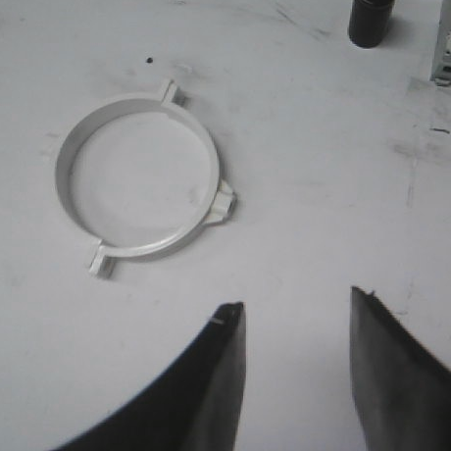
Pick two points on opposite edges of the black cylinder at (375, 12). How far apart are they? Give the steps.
Actual span ≈ 2.7 cm
Edges: (352, 9), (389, 15)
Span in pixels = sqrt((389 - 352)^2 + (15 - 9)^2) = 37 px
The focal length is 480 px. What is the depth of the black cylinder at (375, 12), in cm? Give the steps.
Distance from the camera = focal length * actual span / span in pixels = 480 * 2.7 / 37 = 35.0 cm
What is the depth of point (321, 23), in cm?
39.8
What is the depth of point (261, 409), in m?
0.315
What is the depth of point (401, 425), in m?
0.073
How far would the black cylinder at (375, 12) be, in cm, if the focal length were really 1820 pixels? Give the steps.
Distance from the camera = focal length * actual span / span in pixels = 1820 * 2.7 / 37 = 132.8 cm
